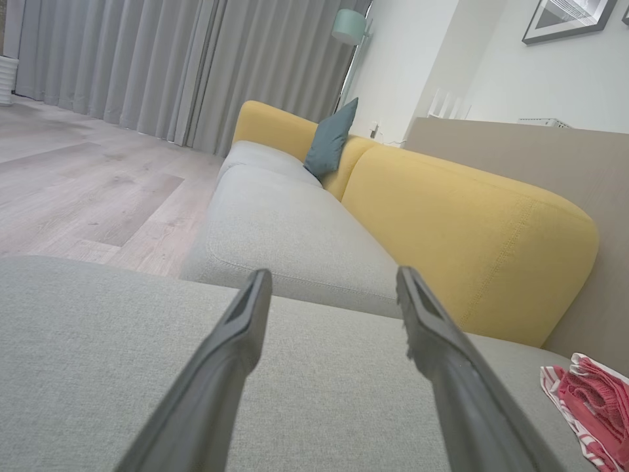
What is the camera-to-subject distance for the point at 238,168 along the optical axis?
4.879 ft

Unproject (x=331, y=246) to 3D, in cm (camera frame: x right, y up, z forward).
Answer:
(4.2, -2.7, 79.9)

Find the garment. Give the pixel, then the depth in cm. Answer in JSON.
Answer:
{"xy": [613, 413], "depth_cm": 34.3}

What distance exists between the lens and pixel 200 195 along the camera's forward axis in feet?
6.879

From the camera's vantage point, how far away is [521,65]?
1536 millimetres

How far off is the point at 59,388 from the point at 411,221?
3.092 ft

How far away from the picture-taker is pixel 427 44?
1945 millimetres

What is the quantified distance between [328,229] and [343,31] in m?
2.742

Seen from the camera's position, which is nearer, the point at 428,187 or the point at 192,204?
the point at 428,187

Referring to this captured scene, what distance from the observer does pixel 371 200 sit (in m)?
1.360

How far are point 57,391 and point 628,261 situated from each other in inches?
40.66

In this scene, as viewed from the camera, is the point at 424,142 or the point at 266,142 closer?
the point at 424,142

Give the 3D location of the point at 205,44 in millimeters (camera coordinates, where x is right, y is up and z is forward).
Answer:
(-1076, 1898, 3265)

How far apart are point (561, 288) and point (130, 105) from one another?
383.3 cm

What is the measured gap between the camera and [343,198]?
1.712m

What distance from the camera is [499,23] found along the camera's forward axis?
177.3 cm

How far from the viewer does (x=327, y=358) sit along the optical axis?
36.8 centimetres

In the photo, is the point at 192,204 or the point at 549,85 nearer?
the point at 549,85
